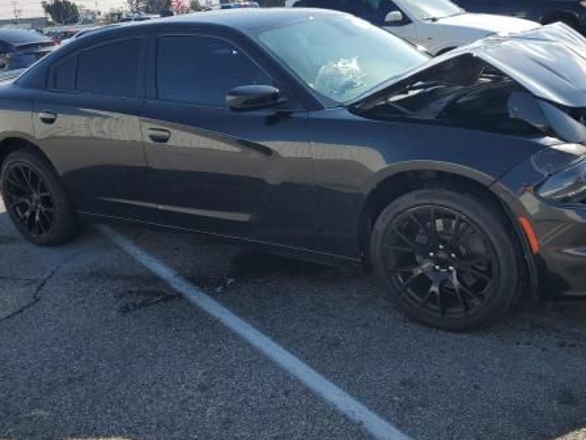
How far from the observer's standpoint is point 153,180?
14.9ft

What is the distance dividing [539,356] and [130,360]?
6.78 feet

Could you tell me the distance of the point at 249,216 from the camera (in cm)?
416

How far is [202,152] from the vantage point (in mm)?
4224

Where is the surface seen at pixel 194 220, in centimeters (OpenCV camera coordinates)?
(-63, 0, 444)

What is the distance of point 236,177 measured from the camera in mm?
4118

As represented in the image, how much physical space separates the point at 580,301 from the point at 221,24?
2.70 metres

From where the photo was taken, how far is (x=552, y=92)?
135 inches

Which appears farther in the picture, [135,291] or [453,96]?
[135,291]

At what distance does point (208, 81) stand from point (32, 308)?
1.81 metres

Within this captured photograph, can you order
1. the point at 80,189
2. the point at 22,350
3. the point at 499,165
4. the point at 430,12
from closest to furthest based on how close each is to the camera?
the point at 499,165
the point at 22,350
the point at 80,189
the point at 430,12

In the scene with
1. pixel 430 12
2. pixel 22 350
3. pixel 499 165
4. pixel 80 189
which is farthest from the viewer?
pixel 430 12

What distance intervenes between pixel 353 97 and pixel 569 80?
119 centimetres

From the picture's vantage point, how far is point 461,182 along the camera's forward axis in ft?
11.2

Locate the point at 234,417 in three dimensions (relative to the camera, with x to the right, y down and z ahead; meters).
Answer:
(-0.25, 0.86, 3.09)

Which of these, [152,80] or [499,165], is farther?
[152,80]

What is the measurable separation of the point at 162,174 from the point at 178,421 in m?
1.84

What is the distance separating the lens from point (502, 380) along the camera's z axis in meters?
3.14

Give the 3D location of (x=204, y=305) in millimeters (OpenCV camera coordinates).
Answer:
(-530, 515, 4220)

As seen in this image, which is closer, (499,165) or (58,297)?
(499,165)

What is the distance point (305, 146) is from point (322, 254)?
63cm

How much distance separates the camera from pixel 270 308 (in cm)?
410

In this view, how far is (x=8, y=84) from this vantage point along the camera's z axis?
217 inches
